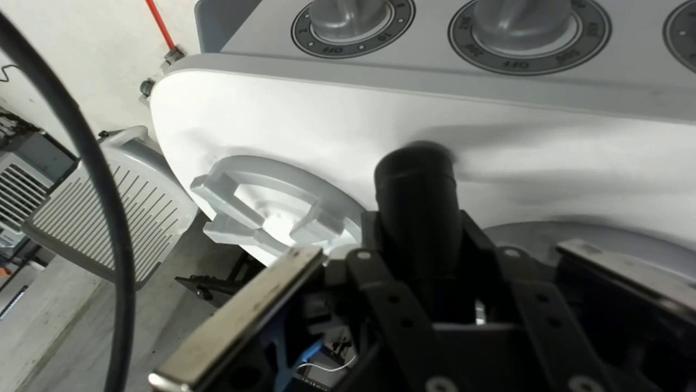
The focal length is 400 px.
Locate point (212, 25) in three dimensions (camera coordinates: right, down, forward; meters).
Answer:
(-0.105, -0.134, 0.313)

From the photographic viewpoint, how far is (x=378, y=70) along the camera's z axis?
15.1 cm

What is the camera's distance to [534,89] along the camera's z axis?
0.424 feet

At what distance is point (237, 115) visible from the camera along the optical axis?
192 millimetres

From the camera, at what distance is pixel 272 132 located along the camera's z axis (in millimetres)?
192

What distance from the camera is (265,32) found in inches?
7.41

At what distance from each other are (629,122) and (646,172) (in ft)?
0.076

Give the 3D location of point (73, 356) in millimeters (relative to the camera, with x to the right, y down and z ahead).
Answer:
(-1434, 843, 2090)

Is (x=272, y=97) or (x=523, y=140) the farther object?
(x=272, y=97)

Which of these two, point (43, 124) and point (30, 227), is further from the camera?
point (43, 124)

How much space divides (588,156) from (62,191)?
4.942 feet

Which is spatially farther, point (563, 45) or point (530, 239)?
point (530, 239)

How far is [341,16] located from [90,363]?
8.317 ft

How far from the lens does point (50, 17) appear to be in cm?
187.4

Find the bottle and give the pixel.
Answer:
[417, 209]

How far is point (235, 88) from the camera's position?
0.175m

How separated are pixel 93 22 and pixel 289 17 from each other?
6.697ft

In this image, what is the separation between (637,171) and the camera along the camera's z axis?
13.1 cm
